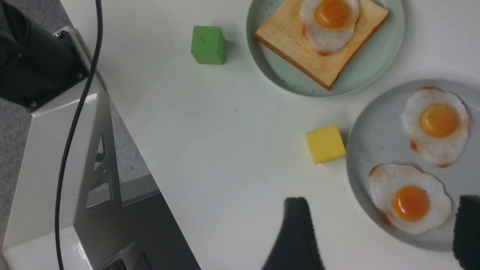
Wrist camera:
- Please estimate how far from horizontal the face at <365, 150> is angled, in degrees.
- 5 degrees
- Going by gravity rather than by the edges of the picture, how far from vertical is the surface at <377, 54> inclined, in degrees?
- 87 degrees
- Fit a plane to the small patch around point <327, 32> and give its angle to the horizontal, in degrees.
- 8 degrees
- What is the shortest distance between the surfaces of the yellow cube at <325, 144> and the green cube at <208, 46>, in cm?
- 14.3 cm
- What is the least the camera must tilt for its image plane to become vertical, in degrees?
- 75 degrees
